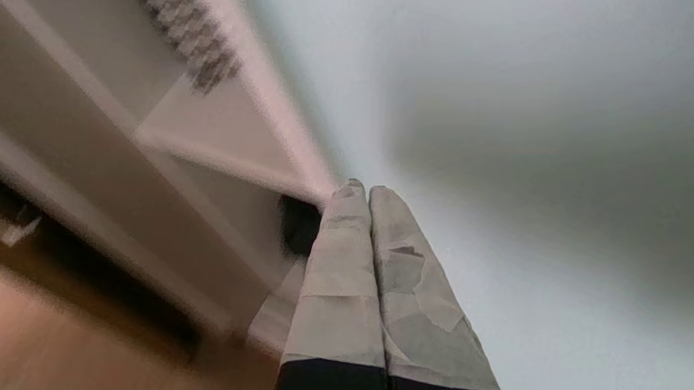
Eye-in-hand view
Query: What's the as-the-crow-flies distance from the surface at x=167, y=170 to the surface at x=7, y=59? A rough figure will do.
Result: 23 cm
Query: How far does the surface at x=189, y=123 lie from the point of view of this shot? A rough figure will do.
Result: 58 cm
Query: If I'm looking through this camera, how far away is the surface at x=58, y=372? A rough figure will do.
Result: 106 cm
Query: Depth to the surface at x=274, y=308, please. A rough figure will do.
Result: 94 cm
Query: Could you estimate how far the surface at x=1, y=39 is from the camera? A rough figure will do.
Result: 48 cm
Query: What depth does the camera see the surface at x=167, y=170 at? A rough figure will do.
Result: 66 cm
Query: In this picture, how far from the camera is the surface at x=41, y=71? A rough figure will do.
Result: 51 cm
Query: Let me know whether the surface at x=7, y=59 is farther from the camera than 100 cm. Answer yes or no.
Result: No
